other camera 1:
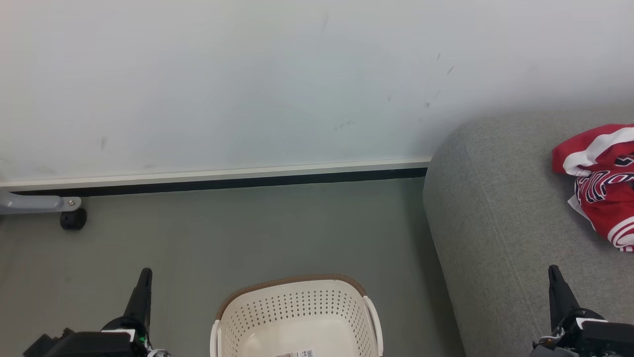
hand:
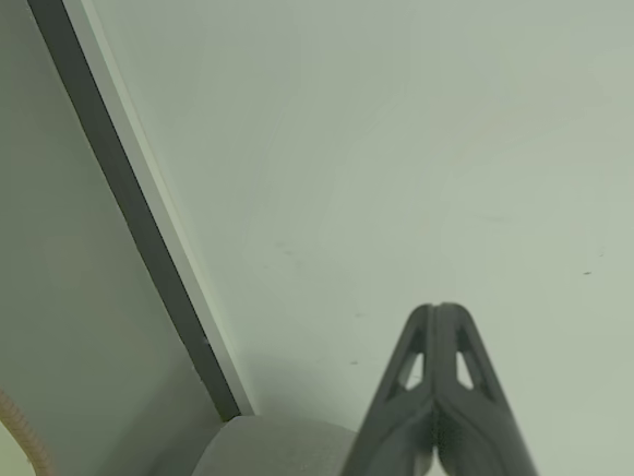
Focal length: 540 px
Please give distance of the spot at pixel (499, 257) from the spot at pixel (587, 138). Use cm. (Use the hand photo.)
12

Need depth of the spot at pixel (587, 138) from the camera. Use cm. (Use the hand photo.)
37

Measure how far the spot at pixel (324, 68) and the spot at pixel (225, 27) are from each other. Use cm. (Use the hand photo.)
9

